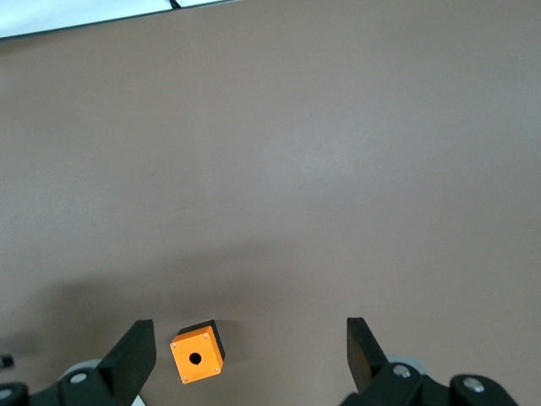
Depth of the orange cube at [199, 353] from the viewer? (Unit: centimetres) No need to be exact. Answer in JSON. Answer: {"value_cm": 58}
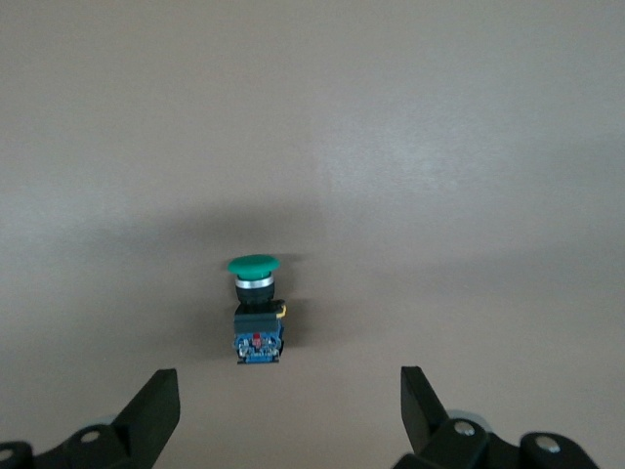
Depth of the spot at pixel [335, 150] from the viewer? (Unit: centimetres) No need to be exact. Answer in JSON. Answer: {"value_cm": 29}
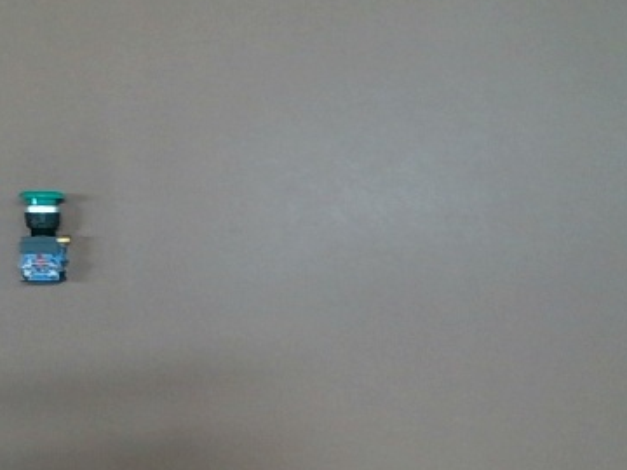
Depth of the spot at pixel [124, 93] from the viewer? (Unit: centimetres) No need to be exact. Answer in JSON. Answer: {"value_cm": 59}
